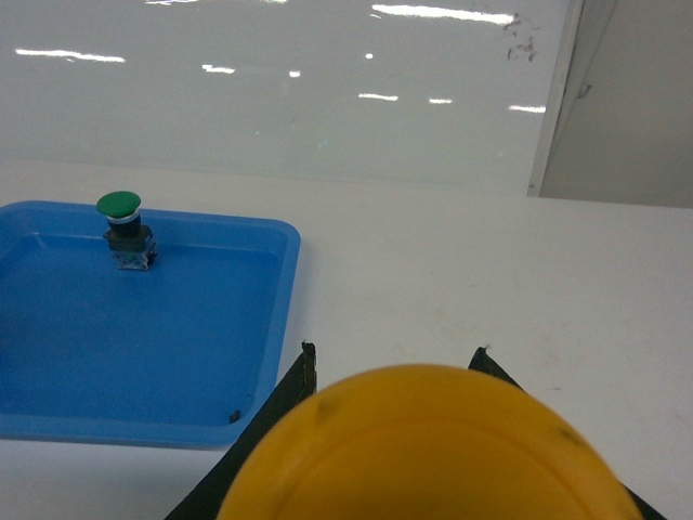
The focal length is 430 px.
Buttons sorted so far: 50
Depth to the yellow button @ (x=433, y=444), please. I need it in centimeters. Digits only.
6.6
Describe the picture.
A gripper with a round yellow-orange object between its dark fingers is over a white table, where a green-topped push button sits in a blue tray.
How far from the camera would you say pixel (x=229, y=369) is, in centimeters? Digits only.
36.7
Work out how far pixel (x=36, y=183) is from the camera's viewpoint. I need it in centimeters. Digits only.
55.9
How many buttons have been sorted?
50 buttons
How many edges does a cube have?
Twelve edges
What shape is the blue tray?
It is a rectangle with rounded corners.
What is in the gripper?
A round yellow-orange object
